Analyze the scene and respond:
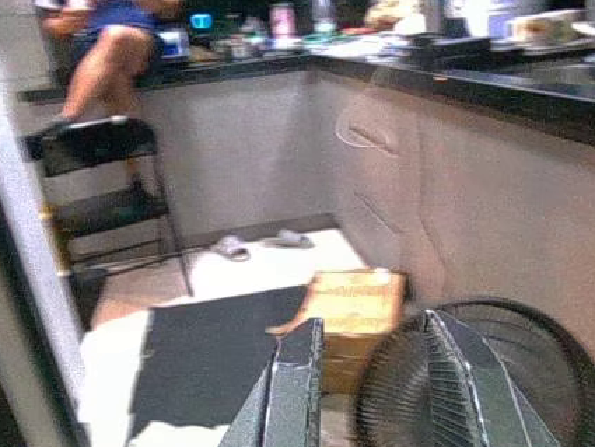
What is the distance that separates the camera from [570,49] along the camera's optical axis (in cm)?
135.3

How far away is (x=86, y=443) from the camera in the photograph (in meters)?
1.347

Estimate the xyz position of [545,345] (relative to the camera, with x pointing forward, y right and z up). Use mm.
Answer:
(681, 300, -148)

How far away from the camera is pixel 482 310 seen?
692mm

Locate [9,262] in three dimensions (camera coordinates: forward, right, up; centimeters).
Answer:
(115.9, -58.2, -8.0)

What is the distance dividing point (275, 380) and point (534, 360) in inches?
26.86

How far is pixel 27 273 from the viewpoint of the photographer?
1218 mm

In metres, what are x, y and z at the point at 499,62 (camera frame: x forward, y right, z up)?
(1.312, 0.455, 0.361)

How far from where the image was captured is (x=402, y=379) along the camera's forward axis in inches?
28.22

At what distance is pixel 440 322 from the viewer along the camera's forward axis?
0.119m

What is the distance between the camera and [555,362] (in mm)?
680

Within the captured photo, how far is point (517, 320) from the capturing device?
68.3cm

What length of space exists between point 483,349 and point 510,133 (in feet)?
3.177

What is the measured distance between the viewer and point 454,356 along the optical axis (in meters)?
0.090
